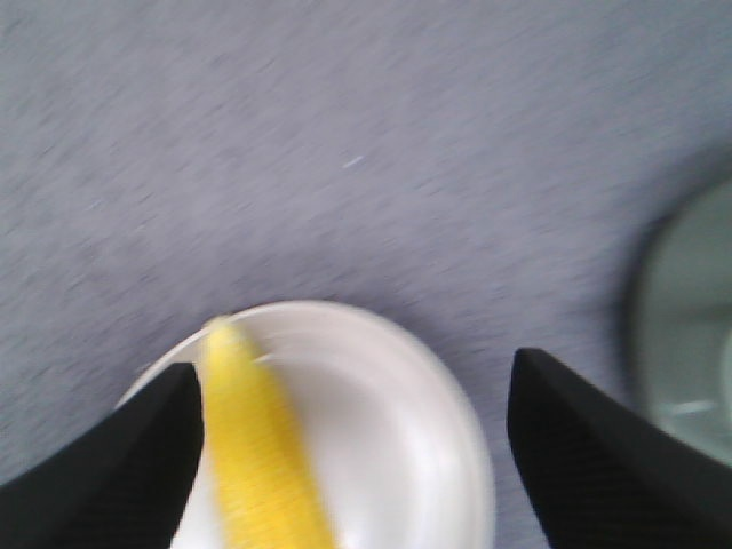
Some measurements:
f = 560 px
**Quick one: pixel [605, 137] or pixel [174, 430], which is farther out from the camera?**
pixel [605, 137]

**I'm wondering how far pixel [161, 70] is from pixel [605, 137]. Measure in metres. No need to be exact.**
0.31

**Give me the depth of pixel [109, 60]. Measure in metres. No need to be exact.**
0.36

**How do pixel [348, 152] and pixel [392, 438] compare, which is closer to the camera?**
pixel [392, 438]

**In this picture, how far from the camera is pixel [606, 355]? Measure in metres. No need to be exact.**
0.36

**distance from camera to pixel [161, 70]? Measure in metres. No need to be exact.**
0.36

